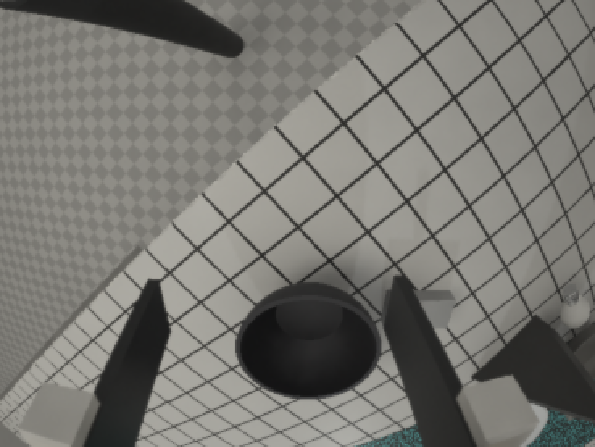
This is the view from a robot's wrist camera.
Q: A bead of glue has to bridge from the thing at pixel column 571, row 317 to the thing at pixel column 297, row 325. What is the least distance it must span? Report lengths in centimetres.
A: 21.1
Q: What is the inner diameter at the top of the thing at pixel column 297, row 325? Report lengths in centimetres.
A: 10.8
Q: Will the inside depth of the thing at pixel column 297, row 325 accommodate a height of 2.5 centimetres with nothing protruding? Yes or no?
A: yes
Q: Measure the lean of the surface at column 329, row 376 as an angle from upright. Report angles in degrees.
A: 18
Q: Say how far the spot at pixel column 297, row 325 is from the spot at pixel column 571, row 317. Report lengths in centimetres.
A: 29.2
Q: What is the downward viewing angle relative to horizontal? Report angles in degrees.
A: 67
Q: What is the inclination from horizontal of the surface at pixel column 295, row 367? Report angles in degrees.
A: 64
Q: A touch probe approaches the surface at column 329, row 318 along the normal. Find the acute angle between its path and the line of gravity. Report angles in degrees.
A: 0
